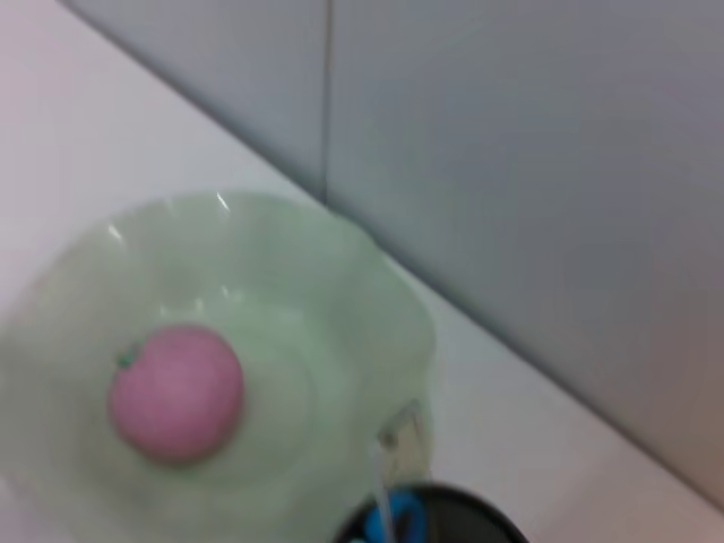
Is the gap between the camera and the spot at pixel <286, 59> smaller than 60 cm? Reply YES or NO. YES
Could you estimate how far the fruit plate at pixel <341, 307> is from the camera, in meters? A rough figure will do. I'd estimate 0.40 m.
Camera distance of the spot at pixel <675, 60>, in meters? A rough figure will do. About 0.26 m from the camera.
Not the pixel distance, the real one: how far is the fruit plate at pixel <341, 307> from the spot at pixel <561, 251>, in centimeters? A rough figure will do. Approximately 13 cm.
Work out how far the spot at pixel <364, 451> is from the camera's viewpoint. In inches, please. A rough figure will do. The camera is 14 in from the spot at pixel <364, 451>.
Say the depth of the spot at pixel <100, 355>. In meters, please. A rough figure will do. It's roughly 0.37 m from the lens.
